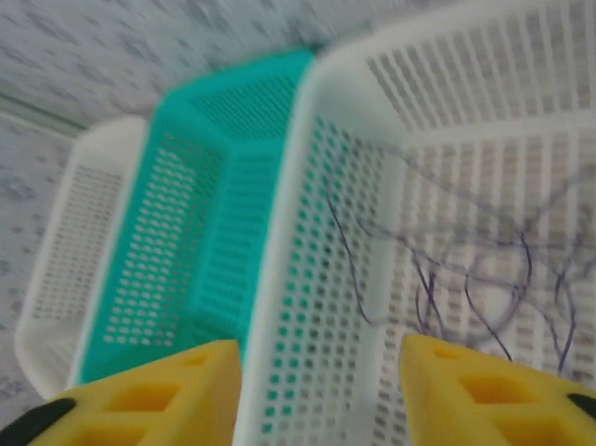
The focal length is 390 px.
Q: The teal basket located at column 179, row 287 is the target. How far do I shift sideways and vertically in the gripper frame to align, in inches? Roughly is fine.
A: Shift 7 in left and 9 in down.
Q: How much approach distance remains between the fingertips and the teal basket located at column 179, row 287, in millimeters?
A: Around 321 mm to go.
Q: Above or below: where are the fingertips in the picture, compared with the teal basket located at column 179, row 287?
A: The fingertips appear below the teal basket located at column 179, row 287 in the picture.
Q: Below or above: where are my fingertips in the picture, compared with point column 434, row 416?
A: The fingertips appear above point column 434, row 416 in the picture.
